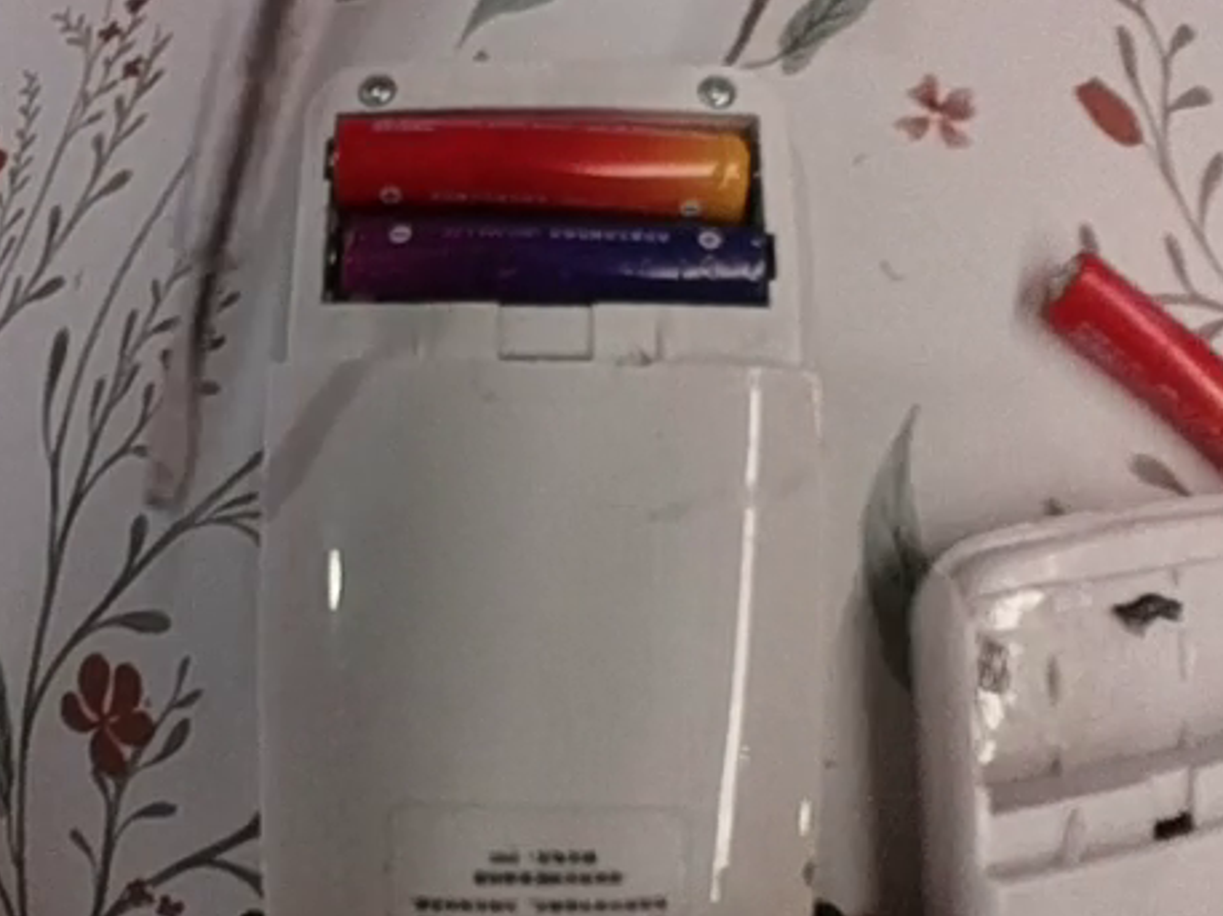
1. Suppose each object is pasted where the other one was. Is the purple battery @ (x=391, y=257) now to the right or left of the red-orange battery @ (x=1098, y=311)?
Right
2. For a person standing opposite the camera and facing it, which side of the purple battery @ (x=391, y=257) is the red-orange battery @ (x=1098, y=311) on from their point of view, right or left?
Left
